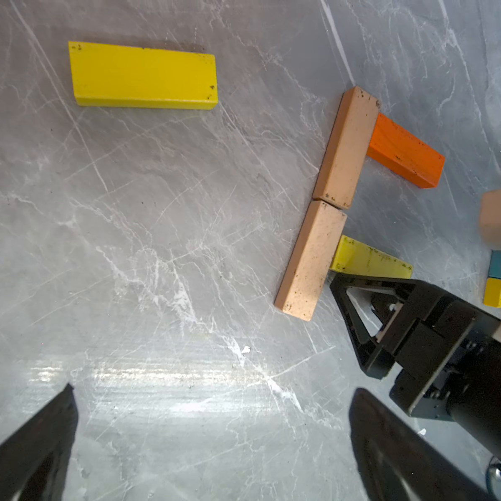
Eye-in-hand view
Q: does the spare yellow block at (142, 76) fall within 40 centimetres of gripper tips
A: Yes.
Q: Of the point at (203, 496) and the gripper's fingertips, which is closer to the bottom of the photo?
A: The point at (203, 496).
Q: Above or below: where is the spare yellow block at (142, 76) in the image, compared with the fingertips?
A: Above.
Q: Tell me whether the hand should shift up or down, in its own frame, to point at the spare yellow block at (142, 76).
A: Up.
